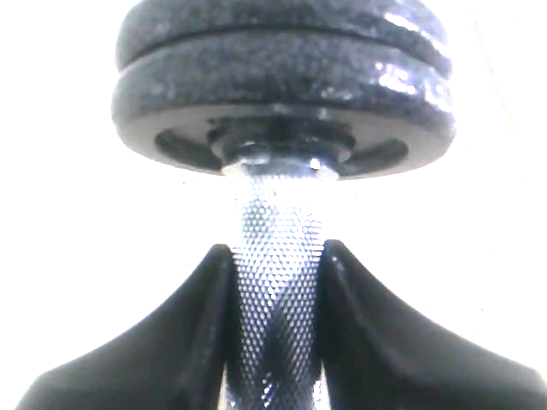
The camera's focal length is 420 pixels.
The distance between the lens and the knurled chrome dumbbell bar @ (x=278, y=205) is 9.9 cm.
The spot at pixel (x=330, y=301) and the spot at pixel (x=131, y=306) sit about 9.8 cm from each other.
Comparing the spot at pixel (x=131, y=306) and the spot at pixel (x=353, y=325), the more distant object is the spot at pixel (x=131, y=306).
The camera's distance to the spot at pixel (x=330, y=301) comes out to 9.9 cm.
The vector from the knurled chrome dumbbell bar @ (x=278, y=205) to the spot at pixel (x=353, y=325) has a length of 3.1 cm.
